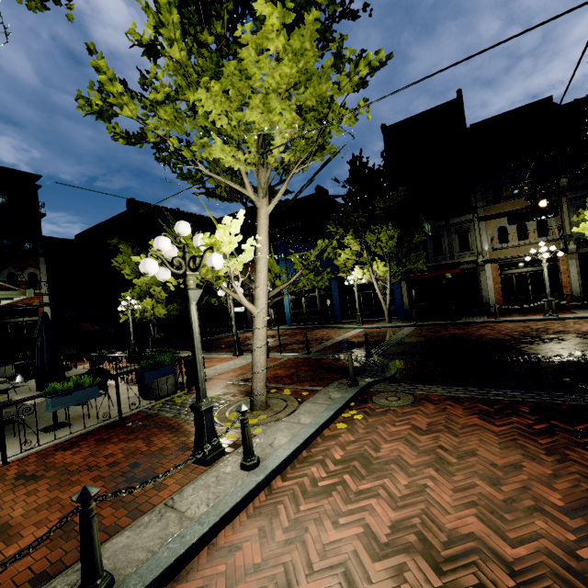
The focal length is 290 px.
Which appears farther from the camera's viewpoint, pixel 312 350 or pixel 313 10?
pixel 312 350

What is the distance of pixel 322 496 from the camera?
3.58 m

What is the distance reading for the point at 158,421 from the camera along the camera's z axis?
21.1 feet

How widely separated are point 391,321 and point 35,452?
1793 cm

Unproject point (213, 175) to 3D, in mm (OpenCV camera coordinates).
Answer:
(-1494, -2194, 5465)

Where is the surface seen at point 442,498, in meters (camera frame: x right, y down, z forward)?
(1.67, 2.31, 3.32)

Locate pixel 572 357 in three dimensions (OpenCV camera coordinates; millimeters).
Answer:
(7443, 1704, 7848)

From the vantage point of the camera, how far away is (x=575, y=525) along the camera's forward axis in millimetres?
2773

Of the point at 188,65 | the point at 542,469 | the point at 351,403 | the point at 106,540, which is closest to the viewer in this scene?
the point at 106,540

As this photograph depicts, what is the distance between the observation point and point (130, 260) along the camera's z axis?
1939cm

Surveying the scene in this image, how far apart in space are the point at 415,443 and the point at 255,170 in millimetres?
5388

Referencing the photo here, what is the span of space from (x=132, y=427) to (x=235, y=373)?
13.7 feet

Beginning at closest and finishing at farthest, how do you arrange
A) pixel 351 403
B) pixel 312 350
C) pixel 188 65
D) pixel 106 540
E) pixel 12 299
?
pixel 106 540, pixel 188 65, pixel 351 403, pixel 12 299, pixel 312 350

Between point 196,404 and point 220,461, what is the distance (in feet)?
3.01

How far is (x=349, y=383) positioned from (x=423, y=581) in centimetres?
476

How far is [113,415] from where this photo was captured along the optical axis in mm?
7109

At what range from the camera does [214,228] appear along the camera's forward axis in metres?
32.3

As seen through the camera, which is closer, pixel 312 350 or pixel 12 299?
pixel 12 299

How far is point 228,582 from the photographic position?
2.62 metres

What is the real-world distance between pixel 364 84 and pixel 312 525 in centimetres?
605

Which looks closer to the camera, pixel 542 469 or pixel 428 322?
pixel 542 469

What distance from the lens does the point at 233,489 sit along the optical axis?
3.68 metres

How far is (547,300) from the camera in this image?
1450cm
